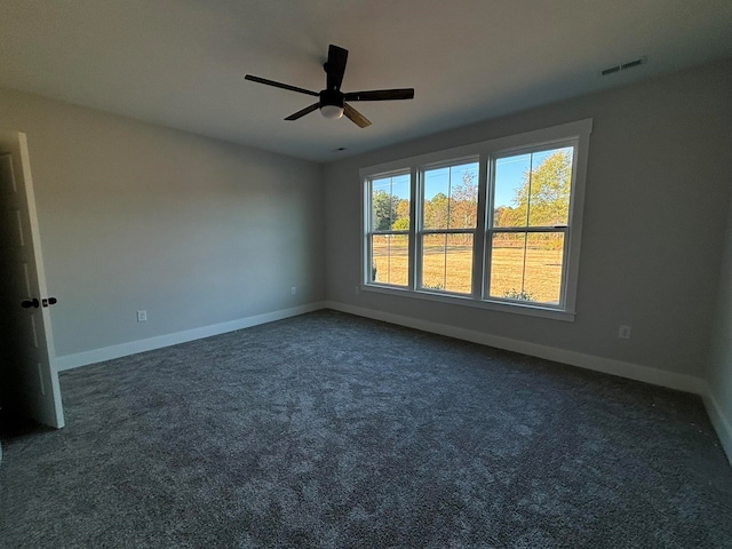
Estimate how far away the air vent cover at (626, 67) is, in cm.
232.7
